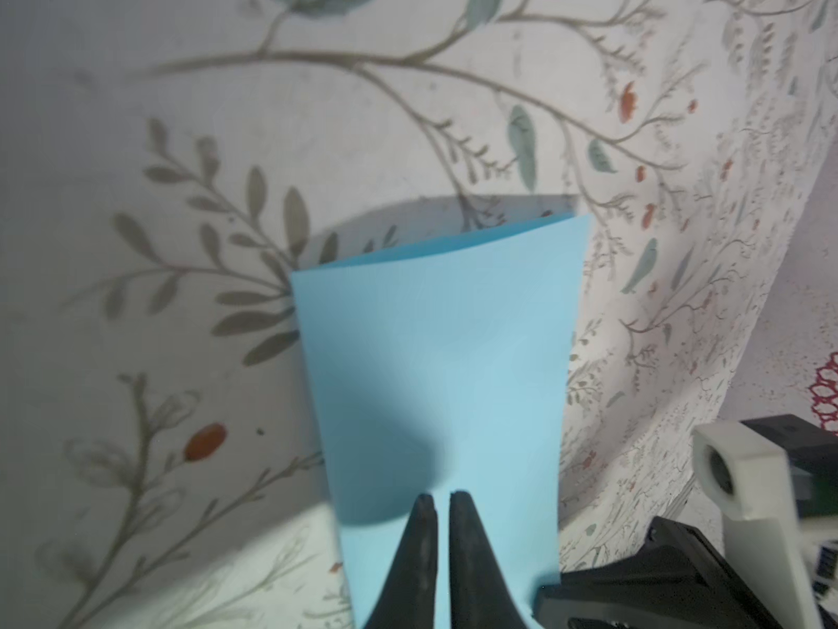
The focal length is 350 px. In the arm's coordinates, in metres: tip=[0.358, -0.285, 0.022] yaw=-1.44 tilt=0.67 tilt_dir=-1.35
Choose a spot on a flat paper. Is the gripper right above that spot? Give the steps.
Flat paper: pixel (436, 354)
Spot straight below the gripper: (415, 480)
Error right in the picture ≈ 0.008 m
Error up in the picture ≈ 0.036 m
Picture right, in the arm's axes = (cos(yaw), sin(yaw)) = (cos(-1.44), sin(-1.44)) = (0.130, -0.991)
Picture up, in the arm's axes = (-sin(yaw), cos(yaw)) = (0.991, 0.130)
Move = error right × picture right + error up × picture up = 0.008 × (0.130, -0.991) + 0.036 × (0.991, 0.130) = (0.037, -0.003) m
Goal = tip + move = (0.358, -0.285) + (0.037, -0.003) = (0.395, -0.288) m
Length of the move = √(0.037² + (-0.003)²) = 0.037 m
Lined up (within 0.02 m)? 0.037 ≥ 0.02, so no
